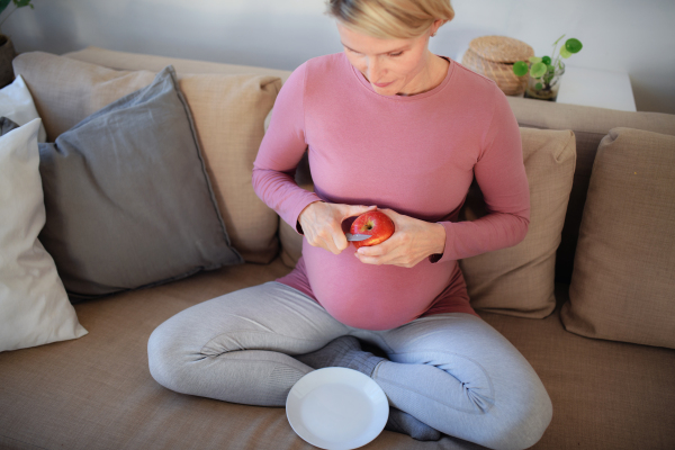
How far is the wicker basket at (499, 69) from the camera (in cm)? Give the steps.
Endpoints: (462, 59), (527, 79)
Real size ≈ 21.4 cm
Size in pixels = sqrt((527 - 462)^2 + (79 - 59)^2) = 68 px
Focal length ≈ 460 px
Distance from the camera = focal length * real size / size in pixels = 460 * 21.4 / 68 = 144.8 cm
